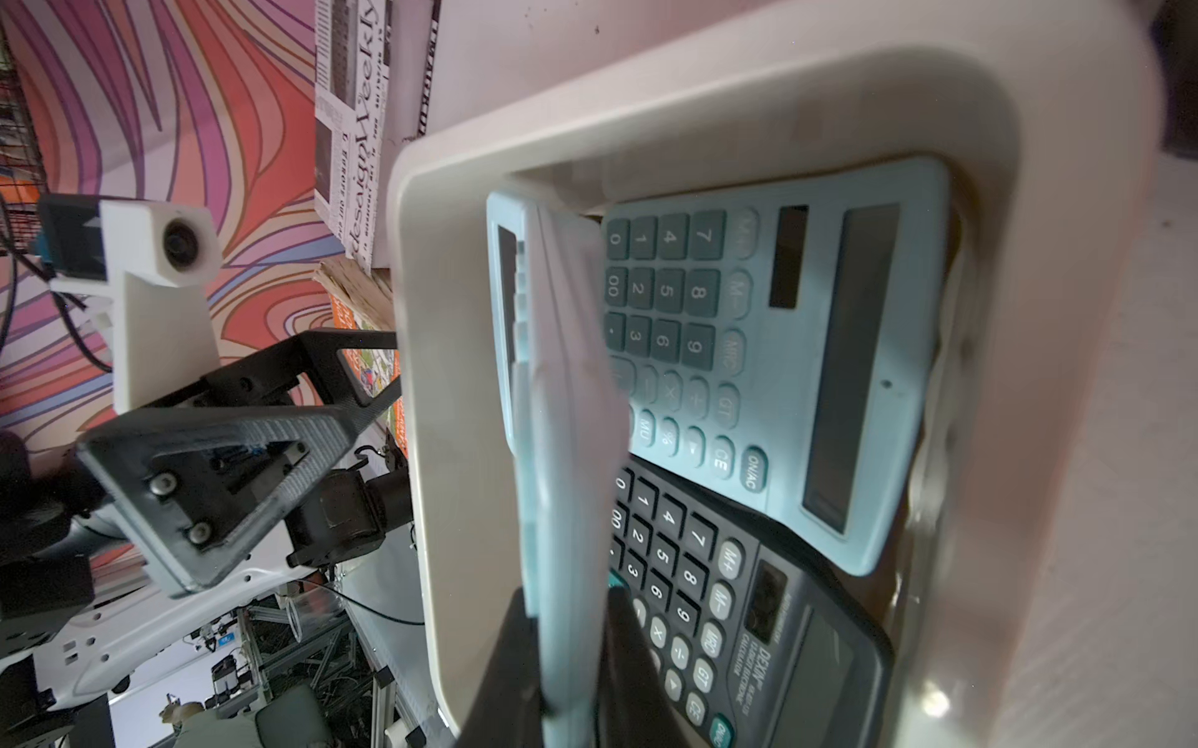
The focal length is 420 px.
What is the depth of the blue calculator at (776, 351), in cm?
14.4
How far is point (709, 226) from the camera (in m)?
0.167
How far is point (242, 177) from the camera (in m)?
0.527
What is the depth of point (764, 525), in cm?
17.8
